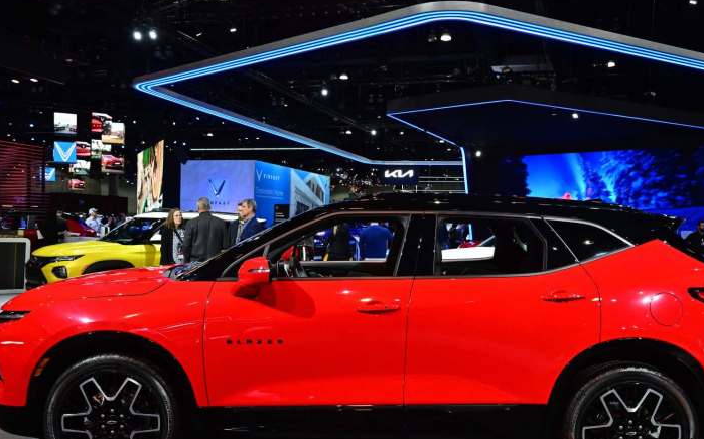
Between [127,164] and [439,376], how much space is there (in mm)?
42507

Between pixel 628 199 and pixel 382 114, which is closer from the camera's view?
pixel 628 199

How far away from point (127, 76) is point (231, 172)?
16.2 ft

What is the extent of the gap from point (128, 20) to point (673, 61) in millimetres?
10687

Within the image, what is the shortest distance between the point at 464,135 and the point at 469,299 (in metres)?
16.1

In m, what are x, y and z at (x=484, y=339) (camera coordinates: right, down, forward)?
(0.70, 0.63, 3.03)

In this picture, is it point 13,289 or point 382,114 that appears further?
point 382,114

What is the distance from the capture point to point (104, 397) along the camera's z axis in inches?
126

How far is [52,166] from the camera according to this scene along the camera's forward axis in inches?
1404

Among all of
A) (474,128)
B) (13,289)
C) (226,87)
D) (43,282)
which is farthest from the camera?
(226,87)

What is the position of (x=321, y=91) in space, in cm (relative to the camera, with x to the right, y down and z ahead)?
(-106, -452, 2087)

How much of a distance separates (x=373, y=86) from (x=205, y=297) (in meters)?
20.0

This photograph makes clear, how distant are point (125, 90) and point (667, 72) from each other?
1866cm

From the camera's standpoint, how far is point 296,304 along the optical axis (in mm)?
3120

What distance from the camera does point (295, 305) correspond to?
3.12 metres

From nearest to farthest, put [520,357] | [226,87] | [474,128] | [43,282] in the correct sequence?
[520,357] → [43,282] → [474,128] → [226,87]

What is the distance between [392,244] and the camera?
3.47m

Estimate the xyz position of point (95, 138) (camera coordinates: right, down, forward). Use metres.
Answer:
(-9.73, -3.06, 22.70)

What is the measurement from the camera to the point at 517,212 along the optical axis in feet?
10.9

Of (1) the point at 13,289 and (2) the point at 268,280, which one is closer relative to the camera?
(2) the point at 268,280

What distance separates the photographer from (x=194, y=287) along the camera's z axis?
3.24 metres

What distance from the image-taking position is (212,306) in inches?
124

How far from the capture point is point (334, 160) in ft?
130
